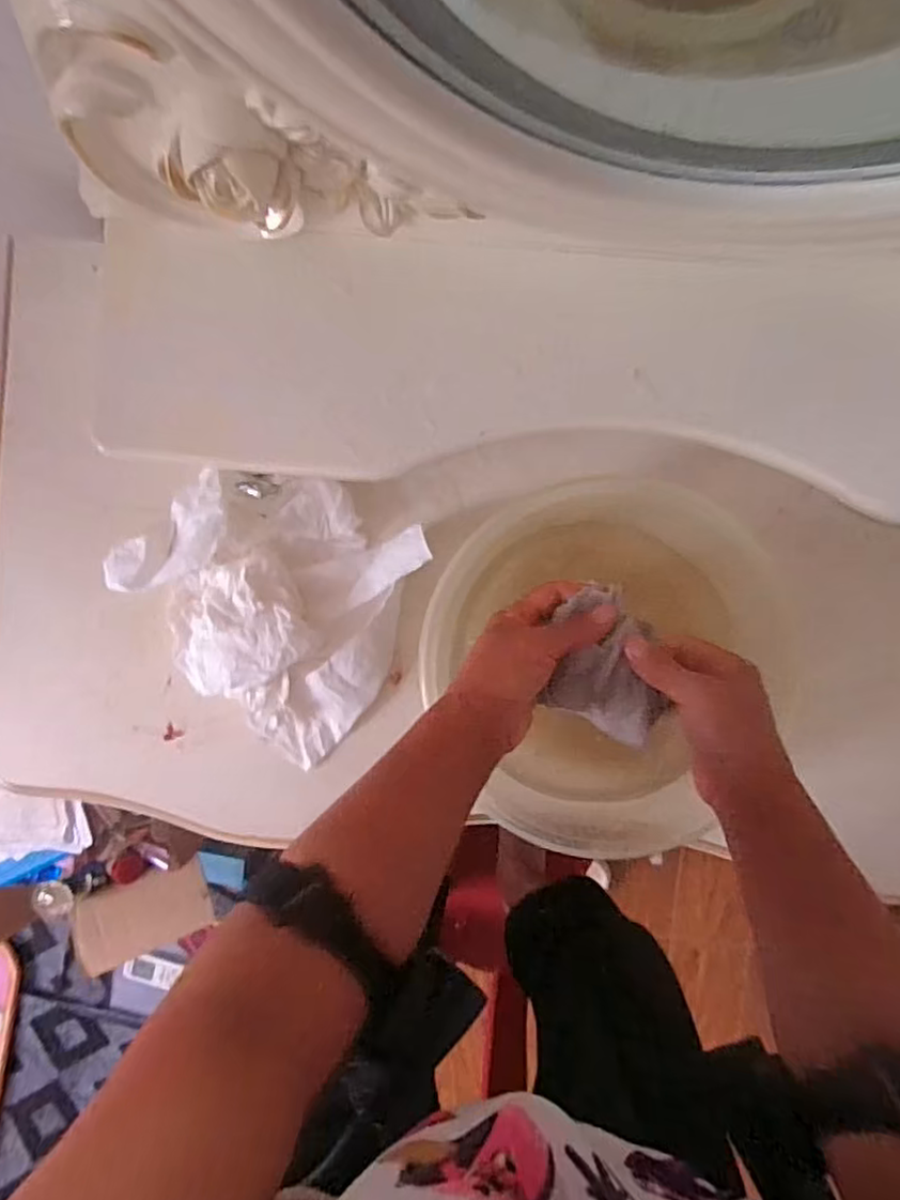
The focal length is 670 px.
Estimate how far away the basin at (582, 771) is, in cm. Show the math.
Edges: (606, 478), (606, 859)
True size ≈ 27.3 cm
Size in pixels = 859 - 478 = 381 px
Distance = focal length * true size / size in pixels = 670 * 27.3 / 381 = 48.0 cm
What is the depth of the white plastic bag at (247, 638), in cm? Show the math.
Edges: (117, 545), (361, 719)
True size ≈ 22.4 cm
Size in pixels = sqrt((361 - 117)^2 + (719 - 545)^2) = 300 px
Distance = focal length * true size / size in pixels = 670 * 22.4 / 300 = 50.0 cm
